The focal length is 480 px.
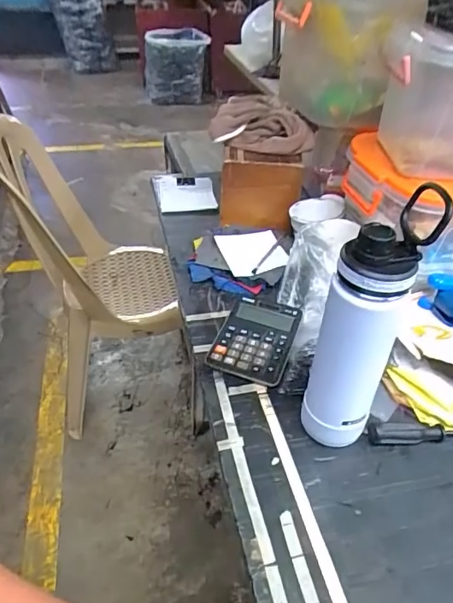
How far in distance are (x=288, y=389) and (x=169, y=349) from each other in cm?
119.3

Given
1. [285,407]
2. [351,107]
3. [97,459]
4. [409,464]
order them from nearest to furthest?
[409,464], [285,407], [351,107], [97,459]

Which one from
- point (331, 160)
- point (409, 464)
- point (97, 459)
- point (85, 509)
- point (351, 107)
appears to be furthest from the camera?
point (97, 459)

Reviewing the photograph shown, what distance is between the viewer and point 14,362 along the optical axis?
5.759 ft

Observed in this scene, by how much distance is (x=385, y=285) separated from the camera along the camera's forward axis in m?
0.408

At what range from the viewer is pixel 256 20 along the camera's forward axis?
199.7 centimetres

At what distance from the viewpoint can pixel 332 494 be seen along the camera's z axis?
510mm

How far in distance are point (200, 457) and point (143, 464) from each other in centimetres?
16.6

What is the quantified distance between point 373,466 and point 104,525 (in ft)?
3.069

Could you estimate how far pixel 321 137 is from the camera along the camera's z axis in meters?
0.924

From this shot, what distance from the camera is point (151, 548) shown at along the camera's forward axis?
1.186 meters

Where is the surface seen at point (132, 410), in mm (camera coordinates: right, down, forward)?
(-305, 352, 1540)

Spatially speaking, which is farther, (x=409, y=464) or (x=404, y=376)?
(x=404, y=376)

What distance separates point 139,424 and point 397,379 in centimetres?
104.5

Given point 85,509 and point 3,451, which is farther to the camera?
point 3,451

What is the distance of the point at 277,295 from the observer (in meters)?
0.725

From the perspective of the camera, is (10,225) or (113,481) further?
(10,225)

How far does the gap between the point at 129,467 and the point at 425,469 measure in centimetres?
102.2

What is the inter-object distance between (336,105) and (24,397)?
1369 millimetres

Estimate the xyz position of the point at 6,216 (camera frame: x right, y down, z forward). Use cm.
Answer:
(-122.3, -47.3, 264.9)

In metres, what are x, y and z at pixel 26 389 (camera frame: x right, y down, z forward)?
(-0.696, 0.304, 1.656)

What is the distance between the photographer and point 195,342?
68.2 cm

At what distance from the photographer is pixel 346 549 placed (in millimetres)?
467
